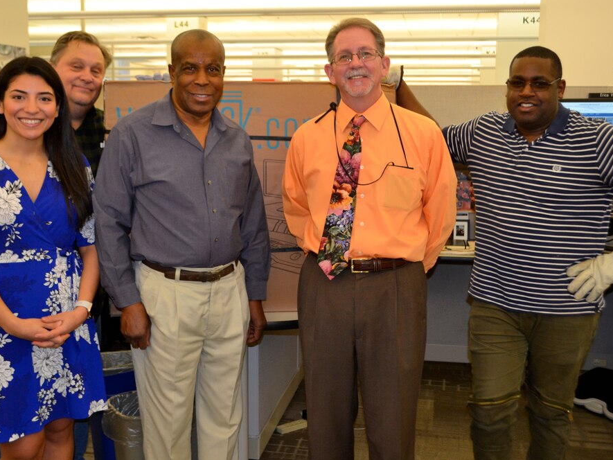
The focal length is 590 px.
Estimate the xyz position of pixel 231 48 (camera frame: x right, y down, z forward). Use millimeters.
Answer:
(-1287, -3127, 10228)

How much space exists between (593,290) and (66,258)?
1513 millimetres

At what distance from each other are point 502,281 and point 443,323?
189cm

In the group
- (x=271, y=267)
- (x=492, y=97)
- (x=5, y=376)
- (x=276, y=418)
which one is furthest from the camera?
(x=492, y=97)

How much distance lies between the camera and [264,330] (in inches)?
79.0

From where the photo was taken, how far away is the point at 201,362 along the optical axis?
182cm

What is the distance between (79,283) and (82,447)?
808 mm

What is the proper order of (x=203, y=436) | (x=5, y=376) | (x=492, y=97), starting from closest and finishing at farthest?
(x=5, y=376), (x=203, y=436), (x=492, y=97)

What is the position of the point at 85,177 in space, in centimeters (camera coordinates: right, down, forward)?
(-63, -15, 170)

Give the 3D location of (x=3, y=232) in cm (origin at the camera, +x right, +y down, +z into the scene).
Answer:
(-77, 1, 152)

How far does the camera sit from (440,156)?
5.70ft

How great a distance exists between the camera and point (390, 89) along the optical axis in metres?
2.13

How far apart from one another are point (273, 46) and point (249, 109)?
703cm

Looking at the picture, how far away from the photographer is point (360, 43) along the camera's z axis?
162 centimetres

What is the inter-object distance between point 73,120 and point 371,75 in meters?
1.15

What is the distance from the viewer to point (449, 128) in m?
2.08

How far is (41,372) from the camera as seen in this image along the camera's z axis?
1584 mm

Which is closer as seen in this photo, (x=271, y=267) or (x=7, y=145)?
(x=7, y=145)

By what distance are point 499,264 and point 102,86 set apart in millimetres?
1586

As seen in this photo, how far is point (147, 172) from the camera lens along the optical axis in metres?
1.66

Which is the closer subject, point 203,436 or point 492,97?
point 203,436

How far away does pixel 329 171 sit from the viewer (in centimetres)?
170

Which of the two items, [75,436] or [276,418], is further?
[276,418]
